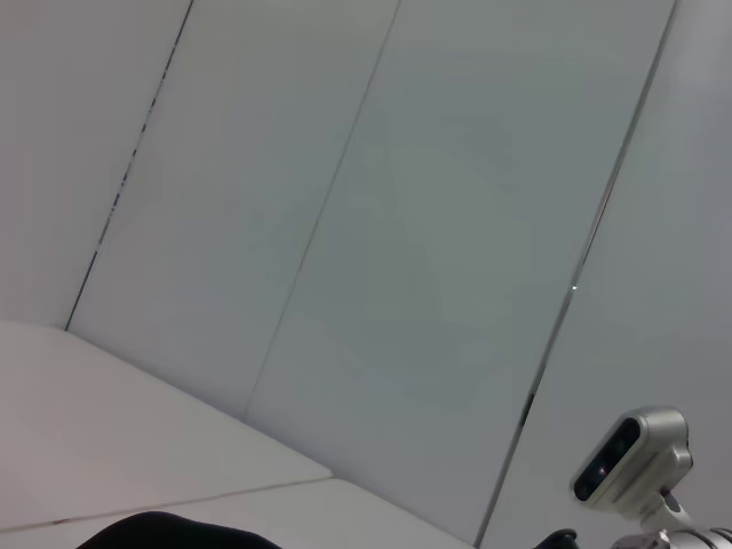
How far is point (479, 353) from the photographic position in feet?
2.935

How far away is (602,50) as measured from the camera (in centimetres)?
88.2

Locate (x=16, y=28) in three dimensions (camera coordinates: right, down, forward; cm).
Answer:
(-46.4, -34.3, 95.7)

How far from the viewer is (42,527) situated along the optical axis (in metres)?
0.500

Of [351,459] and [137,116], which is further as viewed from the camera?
[137,116]

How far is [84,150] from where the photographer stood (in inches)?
43.42

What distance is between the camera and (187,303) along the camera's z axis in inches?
43.26

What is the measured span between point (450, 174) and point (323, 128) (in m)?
0.217

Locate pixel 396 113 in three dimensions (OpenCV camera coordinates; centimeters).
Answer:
(5.5, -23.6, 99.2)

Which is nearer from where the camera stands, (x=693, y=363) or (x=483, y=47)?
(x=693, y=363)

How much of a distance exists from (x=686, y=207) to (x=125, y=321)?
0.843m

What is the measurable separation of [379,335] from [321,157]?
0.928 feet

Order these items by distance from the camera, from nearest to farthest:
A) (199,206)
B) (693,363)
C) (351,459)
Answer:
(693,363), (351,459), (199,206)

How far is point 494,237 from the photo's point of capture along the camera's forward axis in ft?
2.975

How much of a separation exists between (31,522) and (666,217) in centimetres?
71.9

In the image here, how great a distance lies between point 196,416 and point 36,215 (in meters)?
0.407

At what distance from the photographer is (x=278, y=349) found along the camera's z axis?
1020 millimetres

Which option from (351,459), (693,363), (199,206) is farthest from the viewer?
(199,206)

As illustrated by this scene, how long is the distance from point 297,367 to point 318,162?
304mm

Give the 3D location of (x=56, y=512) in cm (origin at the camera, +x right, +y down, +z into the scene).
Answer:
(-22.7, 17.7, 53.2)

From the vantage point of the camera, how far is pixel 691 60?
0.837m

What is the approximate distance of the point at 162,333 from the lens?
1110mm

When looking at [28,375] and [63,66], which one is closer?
[28,375]
